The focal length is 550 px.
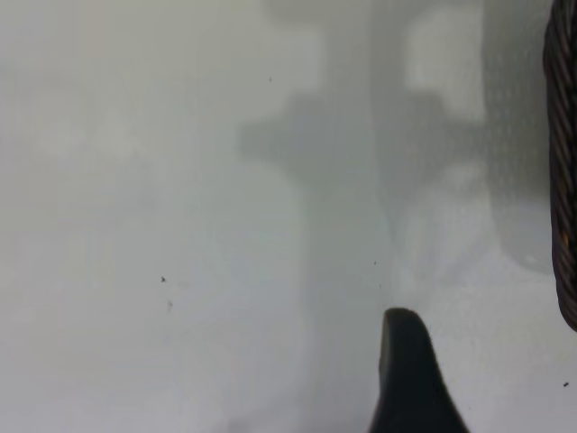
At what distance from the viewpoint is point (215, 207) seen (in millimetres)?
384

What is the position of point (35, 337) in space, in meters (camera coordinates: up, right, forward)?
(-0.089, -0.200, 0.431)

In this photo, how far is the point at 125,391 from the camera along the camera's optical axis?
1.430 ft

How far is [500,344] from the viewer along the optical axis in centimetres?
38.8

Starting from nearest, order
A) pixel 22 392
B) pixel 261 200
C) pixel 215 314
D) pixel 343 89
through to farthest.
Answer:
1. pixel 343 89
2. pixel 261 200
3. pixel 215 314
4. pixel 22 392

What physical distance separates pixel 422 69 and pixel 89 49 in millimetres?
213

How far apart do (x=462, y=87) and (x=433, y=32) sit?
0.038 metres

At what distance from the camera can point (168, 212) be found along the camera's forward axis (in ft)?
1.275

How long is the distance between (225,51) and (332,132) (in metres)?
0.085

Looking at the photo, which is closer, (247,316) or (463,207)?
(463,207)

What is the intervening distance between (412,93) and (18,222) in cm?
29.1

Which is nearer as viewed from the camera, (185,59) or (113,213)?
(185,59)

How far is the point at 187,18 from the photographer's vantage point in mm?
350

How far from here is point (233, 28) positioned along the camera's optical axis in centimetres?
34.8

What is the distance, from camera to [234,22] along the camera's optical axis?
1.138ft

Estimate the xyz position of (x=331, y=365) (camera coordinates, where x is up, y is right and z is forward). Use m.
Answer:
(-0.105, 0.027, 0.408)

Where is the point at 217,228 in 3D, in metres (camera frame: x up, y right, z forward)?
(-0.004, -0.054, 0.388)

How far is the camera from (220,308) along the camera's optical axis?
1.330ft

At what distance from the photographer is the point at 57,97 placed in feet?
1.227

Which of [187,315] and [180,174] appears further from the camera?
[187,315]

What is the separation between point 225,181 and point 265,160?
3.2 cm

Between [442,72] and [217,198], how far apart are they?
0.167 meters

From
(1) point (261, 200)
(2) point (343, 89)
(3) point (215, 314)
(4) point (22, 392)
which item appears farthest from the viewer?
(4) point (22, 392)
